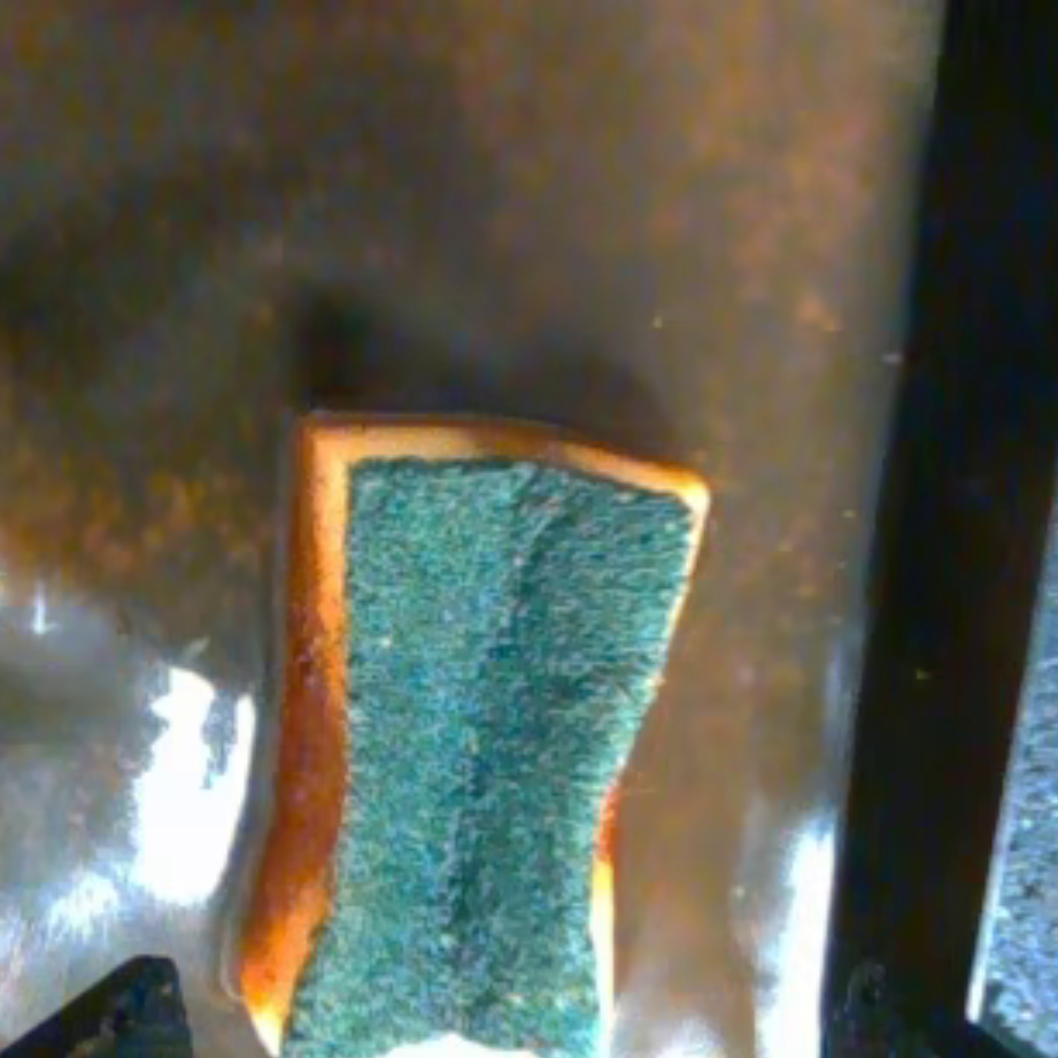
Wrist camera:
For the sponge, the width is 0.048 meters.
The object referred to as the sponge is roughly 0.084 meters long.
